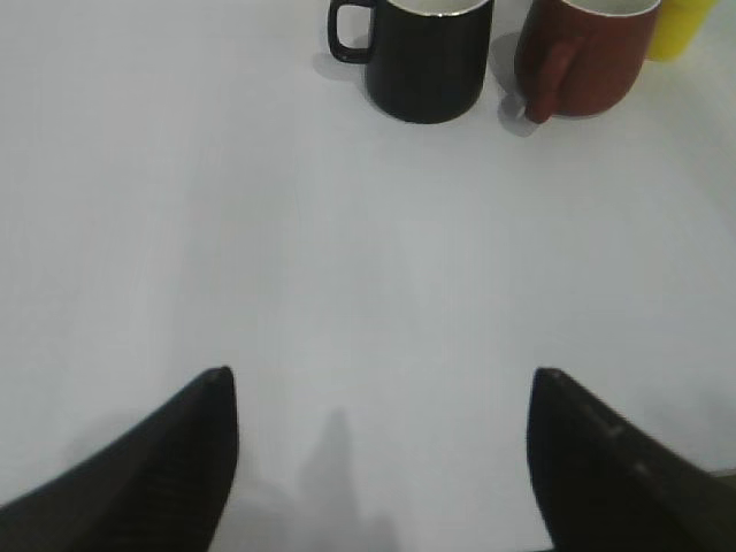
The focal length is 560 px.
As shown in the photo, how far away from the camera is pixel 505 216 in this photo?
369 millimetres

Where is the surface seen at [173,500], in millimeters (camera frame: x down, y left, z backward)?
(37, 30, -87)

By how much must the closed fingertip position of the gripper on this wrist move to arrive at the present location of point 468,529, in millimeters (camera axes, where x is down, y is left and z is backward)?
(92, -44, -139)

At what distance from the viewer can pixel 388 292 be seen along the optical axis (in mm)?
334

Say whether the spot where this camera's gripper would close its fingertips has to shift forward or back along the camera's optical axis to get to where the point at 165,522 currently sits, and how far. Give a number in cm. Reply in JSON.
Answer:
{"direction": "back", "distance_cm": 3.6}

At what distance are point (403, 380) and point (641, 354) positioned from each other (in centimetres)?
13.2

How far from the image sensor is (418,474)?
0.27 metres

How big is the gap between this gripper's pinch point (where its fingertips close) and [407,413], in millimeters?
178

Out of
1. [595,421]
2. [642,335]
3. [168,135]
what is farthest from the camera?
[168,135]

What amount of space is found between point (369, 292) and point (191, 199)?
0.452ft

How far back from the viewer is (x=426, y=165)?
0.40m

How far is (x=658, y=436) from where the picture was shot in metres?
0.29

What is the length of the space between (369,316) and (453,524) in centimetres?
11.5

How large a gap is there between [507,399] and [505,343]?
3.3cm

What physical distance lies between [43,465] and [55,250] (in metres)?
0.13

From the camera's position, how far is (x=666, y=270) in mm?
346

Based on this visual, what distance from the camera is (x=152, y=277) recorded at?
13.31 inches

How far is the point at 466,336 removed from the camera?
318mm

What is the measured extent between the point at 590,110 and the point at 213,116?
0.28 m

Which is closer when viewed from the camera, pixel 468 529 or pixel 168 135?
pixel 468 529

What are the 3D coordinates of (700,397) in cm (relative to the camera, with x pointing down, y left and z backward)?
(7.4, -17.4, -29.9)

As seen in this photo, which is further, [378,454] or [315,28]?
[315,28]

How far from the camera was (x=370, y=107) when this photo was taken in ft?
1.41

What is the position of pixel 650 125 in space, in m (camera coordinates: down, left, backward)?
(-0.097, -0.209, -0.423)

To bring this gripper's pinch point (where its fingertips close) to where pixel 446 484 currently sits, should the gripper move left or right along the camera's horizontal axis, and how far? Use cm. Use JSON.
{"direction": "right", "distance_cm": 3.5}

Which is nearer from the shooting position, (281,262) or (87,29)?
(281,262)

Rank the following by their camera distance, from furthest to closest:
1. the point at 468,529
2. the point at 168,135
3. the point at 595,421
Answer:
the point at 168,135 → the point at 468,529 → the point at 595,421
